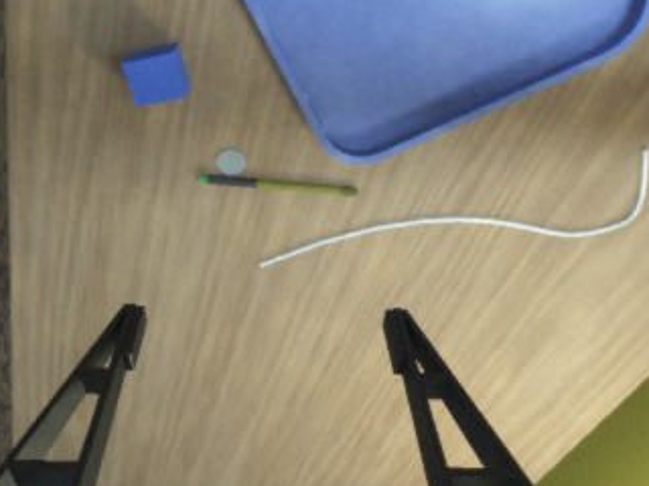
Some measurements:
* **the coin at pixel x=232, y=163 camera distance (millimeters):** 441
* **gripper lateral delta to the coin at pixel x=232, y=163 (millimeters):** left: 30
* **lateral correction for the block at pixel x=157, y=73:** left
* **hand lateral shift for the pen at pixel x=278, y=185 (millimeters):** right: 9
